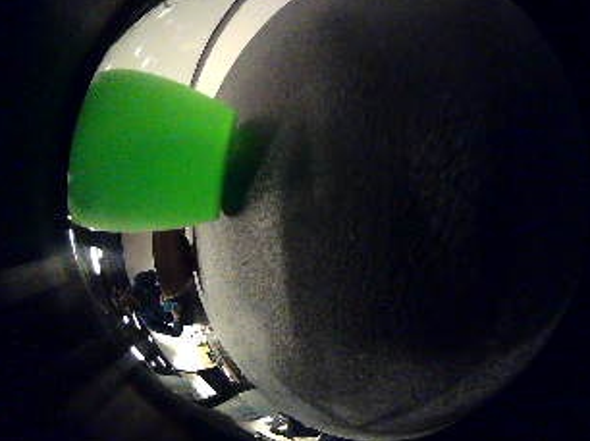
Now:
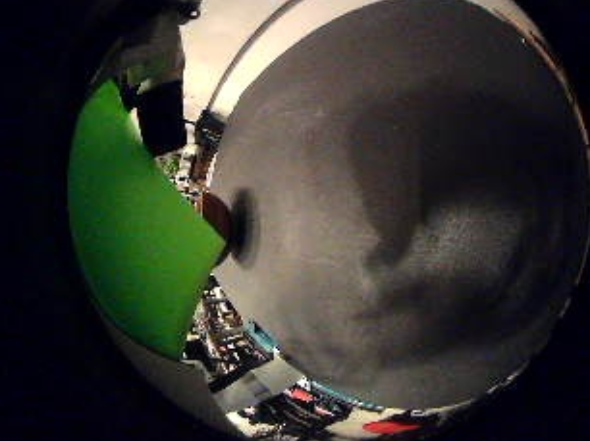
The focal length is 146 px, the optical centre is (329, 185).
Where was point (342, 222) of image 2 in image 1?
[216, 241]
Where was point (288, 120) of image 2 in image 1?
hidden
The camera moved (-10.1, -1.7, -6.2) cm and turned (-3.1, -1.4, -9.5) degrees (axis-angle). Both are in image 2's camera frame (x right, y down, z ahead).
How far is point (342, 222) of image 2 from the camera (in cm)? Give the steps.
Same point in image 1: (216, 241)
Lens distortion: too large to triangulate
Depth ≈ 15.3 cm
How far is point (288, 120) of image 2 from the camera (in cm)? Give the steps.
Same point in image 1: hidden, so can't triangulate
Depth ≈ 26.1 cm
